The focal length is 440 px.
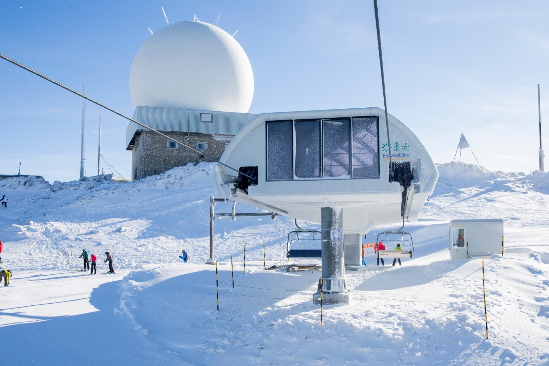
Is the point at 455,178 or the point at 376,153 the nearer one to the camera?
the point at 376,153

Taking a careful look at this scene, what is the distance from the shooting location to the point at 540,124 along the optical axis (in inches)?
1794

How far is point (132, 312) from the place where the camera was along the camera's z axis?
11.8 m

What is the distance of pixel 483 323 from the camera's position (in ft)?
30.8

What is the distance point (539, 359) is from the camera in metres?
8.03

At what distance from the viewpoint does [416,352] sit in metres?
8.54

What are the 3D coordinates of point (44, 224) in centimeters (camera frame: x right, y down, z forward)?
(-1574, 282, 2958)

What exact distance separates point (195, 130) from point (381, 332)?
34.1 m

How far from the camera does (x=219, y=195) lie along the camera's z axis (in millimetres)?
12947

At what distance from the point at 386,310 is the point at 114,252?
19400mm

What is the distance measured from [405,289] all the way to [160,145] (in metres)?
32.1

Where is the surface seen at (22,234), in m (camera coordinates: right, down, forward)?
(-15.99, 3.23, 27.34)

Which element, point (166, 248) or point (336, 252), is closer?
point (336, 252)

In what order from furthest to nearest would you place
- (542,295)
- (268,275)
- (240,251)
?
(240,251), (268,275), (542,295)

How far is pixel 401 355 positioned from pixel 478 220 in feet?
36.7

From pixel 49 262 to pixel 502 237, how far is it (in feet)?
72.4

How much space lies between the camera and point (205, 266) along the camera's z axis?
1782cm

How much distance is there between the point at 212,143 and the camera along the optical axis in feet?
138

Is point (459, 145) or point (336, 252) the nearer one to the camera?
point (336, 252)

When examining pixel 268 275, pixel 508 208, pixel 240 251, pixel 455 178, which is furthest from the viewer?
pixel 455 178

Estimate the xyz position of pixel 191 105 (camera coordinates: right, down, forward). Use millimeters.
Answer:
(-7899, -7296, 41706)

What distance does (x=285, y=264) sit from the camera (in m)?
20.9

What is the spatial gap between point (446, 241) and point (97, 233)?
71.3ft
